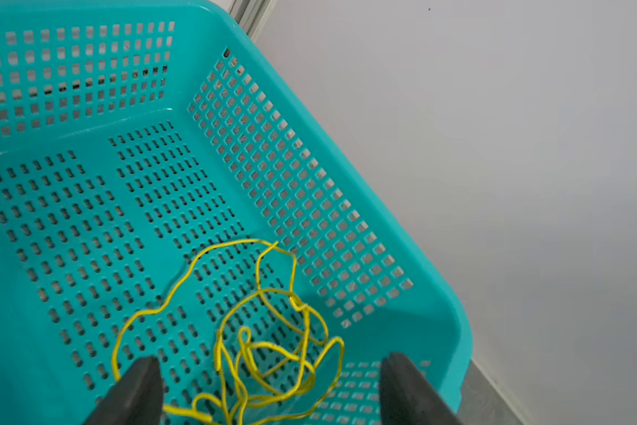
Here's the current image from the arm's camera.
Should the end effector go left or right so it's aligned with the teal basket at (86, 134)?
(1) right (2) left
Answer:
2
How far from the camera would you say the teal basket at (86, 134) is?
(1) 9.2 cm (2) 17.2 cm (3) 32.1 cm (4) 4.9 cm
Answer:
3
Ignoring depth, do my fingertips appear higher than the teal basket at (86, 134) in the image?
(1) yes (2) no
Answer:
2
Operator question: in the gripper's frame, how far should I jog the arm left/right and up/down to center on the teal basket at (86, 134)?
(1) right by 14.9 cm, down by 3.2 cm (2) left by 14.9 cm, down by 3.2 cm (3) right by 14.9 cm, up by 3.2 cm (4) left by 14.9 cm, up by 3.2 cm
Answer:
2
